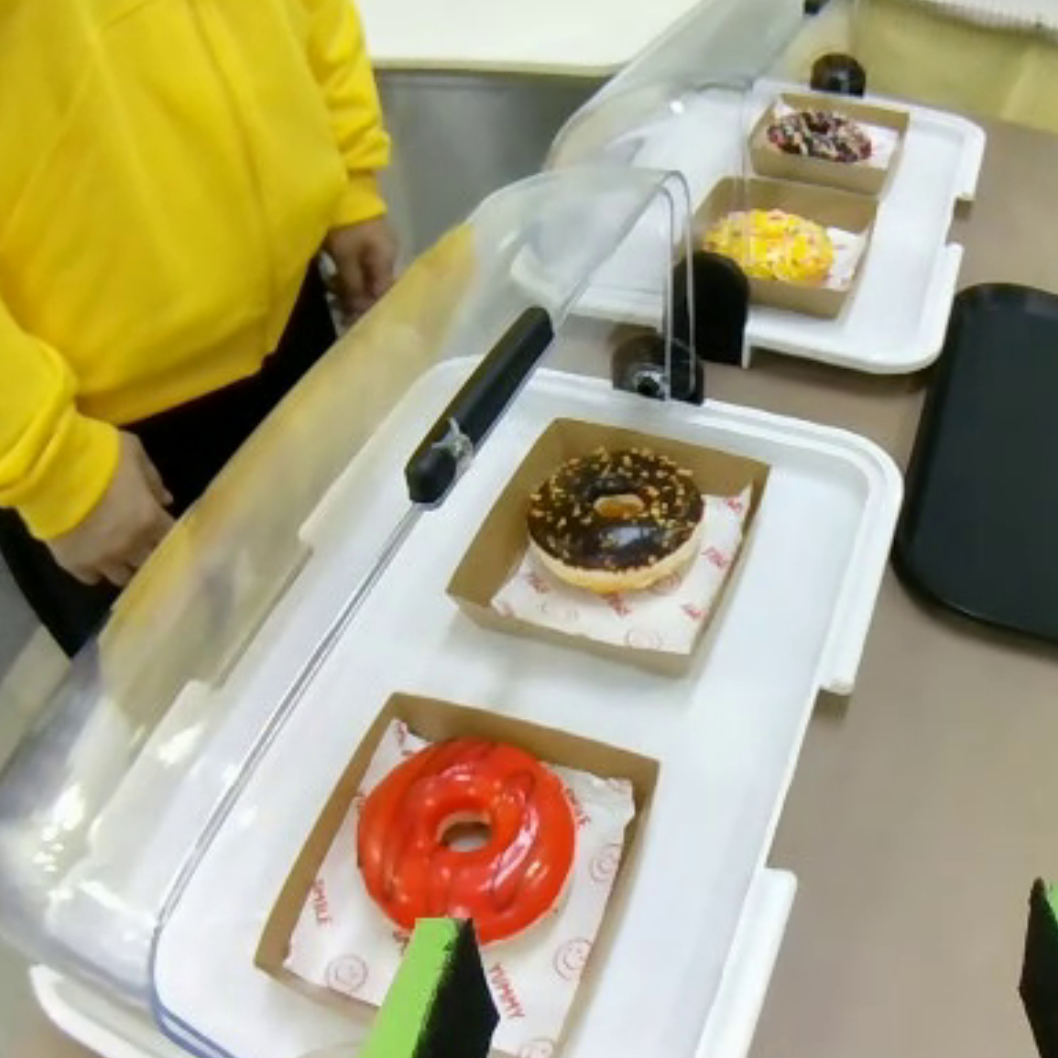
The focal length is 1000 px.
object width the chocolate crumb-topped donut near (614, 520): 89 mm
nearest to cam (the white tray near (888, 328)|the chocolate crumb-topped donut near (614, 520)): the chocolate crumb-topped donut
